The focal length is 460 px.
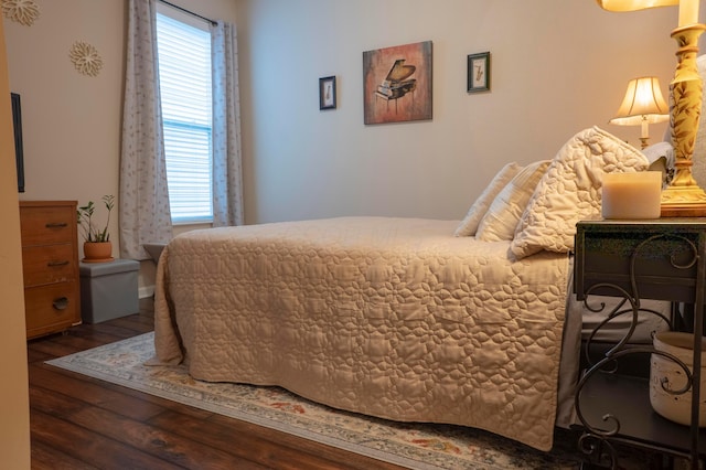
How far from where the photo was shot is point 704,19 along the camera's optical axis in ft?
7.06

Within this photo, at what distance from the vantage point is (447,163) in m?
3.64

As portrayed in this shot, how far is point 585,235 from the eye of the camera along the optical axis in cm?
106

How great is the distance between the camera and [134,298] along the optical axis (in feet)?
10.5

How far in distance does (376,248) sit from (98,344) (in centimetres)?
182

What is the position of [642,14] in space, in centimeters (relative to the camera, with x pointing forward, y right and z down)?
(297, 187, -142)

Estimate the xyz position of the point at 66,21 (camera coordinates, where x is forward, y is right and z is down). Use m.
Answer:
(3.14, -1.96, -1.46)

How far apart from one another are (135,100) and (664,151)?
3.49 m

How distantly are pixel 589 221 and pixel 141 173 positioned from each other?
3418 millimetres

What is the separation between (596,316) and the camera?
1.40m

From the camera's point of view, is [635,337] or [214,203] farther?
[214,203]

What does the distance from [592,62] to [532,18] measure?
53 cm

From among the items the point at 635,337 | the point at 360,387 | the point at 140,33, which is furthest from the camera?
the point at 140,33

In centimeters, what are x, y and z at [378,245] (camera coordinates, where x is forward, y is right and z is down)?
(168, 9, 4)

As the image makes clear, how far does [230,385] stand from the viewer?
1949 millimetres

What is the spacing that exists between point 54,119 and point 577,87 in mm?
3579

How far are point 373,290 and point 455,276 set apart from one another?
0.97 feet

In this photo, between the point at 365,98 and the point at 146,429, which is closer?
the point at 146,429

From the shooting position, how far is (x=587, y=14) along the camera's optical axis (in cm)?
311

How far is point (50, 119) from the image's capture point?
308cm

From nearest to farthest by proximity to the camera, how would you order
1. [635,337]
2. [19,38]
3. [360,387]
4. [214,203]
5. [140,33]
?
[635,337], [360,387], [19,38], [140,33], [214,203]

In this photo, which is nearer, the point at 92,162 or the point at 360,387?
the point at 360,387

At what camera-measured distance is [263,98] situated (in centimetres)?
441
